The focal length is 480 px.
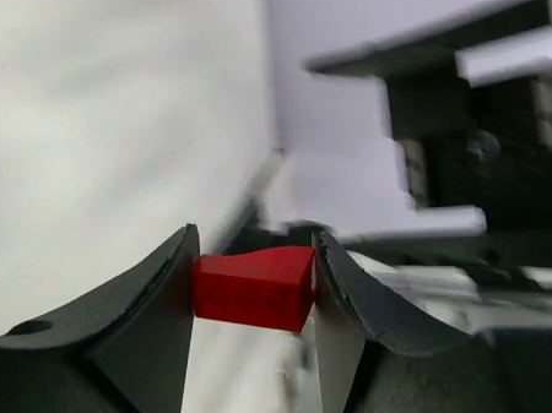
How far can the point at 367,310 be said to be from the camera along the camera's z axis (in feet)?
0.280

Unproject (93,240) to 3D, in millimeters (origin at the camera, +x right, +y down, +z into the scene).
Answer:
(-153, 28, 403)

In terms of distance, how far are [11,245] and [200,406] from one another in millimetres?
383

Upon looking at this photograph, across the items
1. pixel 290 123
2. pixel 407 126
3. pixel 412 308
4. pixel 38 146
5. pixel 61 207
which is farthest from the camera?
pixel 290 123

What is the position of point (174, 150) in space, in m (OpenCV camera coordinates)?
(-0.109, -0.061, 0.515)

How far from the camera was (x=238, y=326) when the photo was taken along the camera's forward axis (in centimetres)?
72.3

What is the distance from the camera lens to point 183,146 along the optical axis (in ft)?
1.742

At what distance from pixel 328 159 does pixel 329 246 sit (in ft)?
2.774

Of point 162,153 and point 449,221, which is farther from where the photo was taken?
point 449,221

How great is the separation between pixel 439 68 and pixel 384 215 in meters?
0.739

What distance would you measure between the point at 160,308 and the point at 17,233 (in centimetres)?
28.0

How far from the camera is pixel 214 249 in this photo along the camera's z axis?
0.620m

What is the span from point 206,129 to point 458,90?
367 millimetres

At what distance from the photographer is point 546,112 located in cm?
24.5

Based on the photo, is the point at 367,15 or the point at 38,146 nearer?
the point at 38,146

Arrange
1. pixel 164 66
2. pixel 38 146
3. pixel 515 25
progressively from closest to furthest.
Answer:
pixel 515 25 → pixel 38 146 → pixel 164 66

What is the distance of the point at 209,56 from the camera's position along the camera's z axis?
57.2cm

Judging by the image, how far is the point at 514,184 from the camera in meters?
0.257

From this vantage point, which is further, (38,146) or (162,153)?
(162,153)

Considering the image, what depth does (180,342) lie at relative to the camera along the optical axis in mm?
117

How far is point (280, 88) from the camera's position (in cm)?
82.4

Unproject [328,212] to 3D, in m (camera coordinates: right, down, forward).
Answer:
(0.110, 0.012, 1.021)

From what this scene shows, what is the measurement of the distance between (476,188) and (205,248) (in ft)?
1.269
